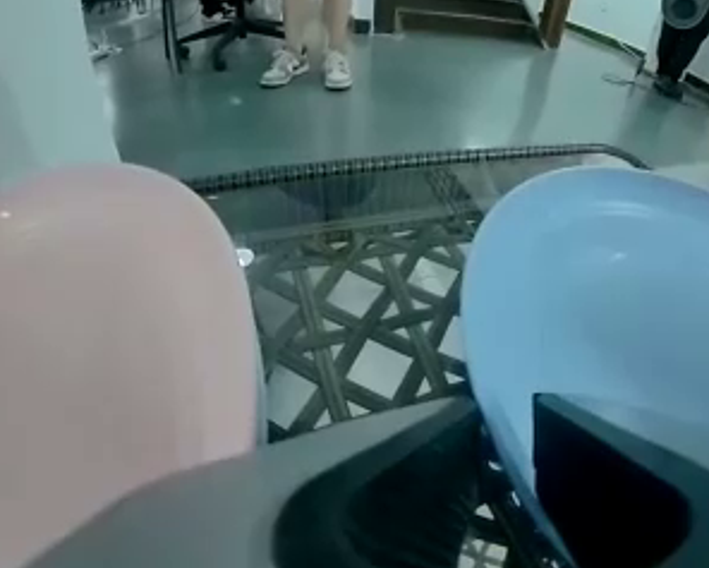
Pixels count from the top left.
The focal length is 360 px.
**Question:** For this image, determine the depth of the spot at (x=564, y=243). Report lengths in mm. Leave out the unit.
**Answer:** 149

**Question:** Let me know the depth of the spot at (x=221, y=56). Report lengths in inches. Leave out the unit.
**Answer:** 57.3

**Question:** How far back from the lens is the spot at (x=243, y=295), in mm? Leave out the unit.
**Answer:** 128

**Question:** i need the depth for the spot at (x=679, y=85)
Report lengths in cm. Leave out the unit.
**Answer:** 151.3

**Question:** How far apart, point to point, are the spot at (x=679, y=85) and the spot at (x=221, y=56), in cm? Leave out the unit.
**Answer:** 280.3

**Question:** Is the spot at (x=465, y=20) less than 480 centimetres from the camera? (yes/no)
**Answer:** yes

